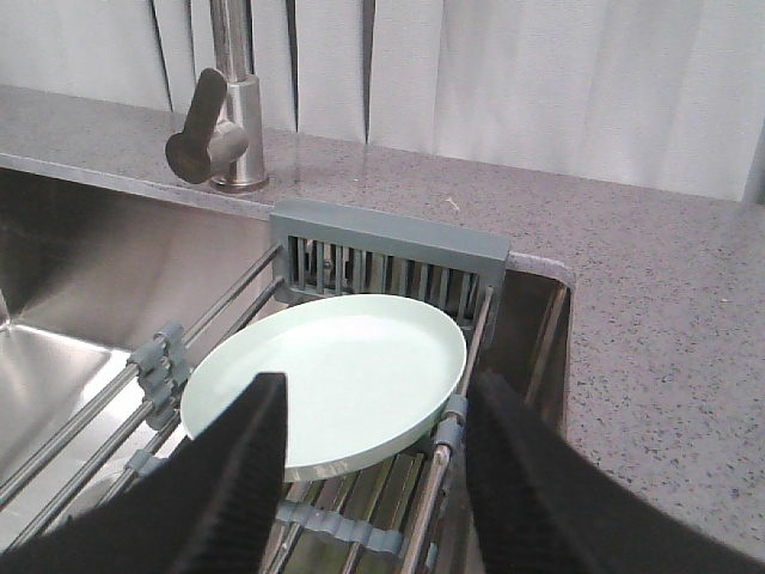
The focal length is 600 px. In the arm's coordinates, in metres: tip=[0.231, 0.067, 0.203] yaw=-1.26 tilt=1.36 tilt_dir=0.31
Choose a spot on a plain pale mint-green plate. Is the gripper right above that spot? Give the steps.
Plain pale mint-green plate: pixel (329, 380)
Spot straight below the gripper: below the picture
Offset right in the picture ≈ -0.022 m
Offset up in the picture ≈ 0.206 m
Picture right, in the arm's axes = (cos(yaw), sin(yaw)) = (cos(-1.26), sin(-1.26)) = (0.306, -0.952)
Picture up, in the arm's axes = (-sin(yaw), cos(yaw)) = (0.952, 0.306)
Move = offset right * picture right + offset up * picture up = -0.022 * (0.306, -0.952) + 0.206 * (0.952, 0.306) = (0.189, 0.084) m
New position = tip + move = (0.231, 0.067) + (0.189, 0.084) = (0.420, 0.151) m
Length of the move = sqrt(0.189^2 + 0.084^2) = 0.207 m
Lined up (within 0.02 m)? 0.207 >= 0.02, so no
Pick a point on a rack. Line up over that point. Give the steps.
Rack: pixel (389, 254)
Spot straight below the gripper: below the picture
Offset right in the picture ≈ 0.017 m
Offset up in the picture ≈ 0.305 m
Picture right, in the arm's axes = (cos(yaw), sin(yaw)) = (cos(-1.26), sin(-1.26)) = (0.306, -0.952)
Picture up, in the arm's axes = (-sin(yaw), cos(yaw)) = (0.952, 0.306)
Move = offset right * picture right + offset up * picture up = 0.017 * (0.306, -0.952) + 0.305 * (0.952, 0.306) = (0.296, 0.077) m
New position = tip + move = (0.231, 0.067) + (0.296, 0.077) = (0.527, 0.144) m
Length of the move = sqrt(0.296^2 + 0.077^2) = 0.306 m
Lined up before the move (within 0.02 m)? 0.306 >= 0.02, so no
